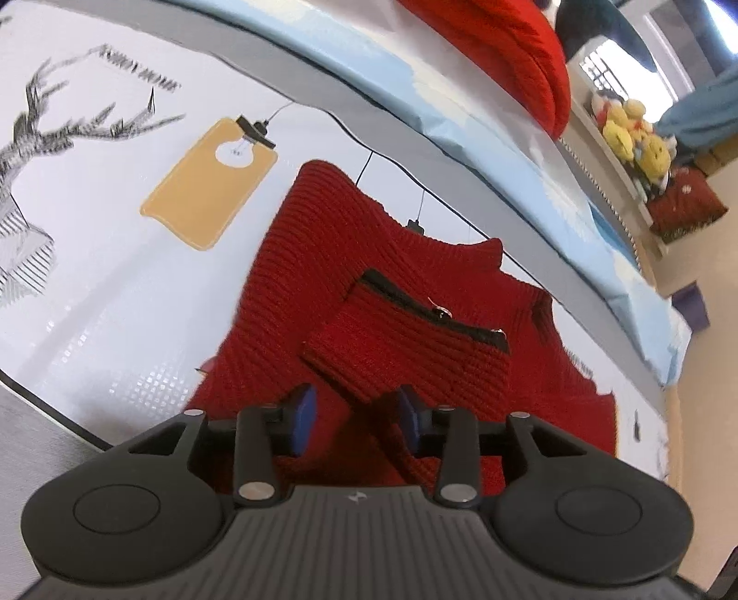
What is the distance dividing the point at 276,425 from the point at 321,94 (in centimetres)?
35.0

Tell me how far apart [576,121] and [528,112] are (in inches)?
24.73

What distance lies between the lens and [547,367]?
0.323 metres

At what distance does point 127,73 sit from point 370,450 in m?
0.357

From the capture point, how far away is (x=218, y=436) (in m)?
0.087

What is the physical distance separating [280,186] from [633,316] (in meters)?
0.752

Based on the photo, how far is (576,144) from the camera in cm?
91.7

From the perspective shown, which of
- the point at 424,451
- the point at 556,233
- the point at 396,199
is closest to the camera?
the point at 424,451

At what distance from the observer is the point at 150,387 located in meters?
0.153

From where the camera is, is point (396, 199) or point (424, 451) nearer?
point (424, 451)

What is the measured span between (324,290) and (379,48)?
0.436 metres

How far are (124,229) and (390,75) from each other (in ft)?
1.282

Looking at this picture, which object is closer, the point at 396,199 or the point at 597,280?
the point at 396,199

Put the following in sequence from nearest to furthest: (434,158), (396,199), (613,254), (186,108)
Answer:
(186,108)
(396,199)
(434,158)
(613,254)

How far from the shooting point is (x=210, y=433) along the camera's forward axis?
86 mm

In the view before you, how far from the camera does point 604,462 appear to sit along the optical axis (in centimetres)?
6.0

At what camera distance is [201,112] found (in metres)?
0.229

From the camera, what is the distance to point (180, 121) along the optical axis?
0.216 meters

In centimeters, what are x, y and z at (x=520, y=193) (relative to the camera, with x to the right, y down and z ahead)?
(24.2, -17.6, 46.2)

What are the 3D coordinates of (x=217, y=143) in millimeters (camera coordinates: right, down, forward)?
(-110, -128, 228)

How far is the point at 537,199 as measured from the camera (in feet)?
1.622

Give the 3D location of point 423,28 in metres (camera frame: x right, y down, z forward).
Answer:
(0.101, -0.450, 0.411)

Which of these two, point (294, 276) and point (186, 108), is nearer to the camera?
point (294, 276)
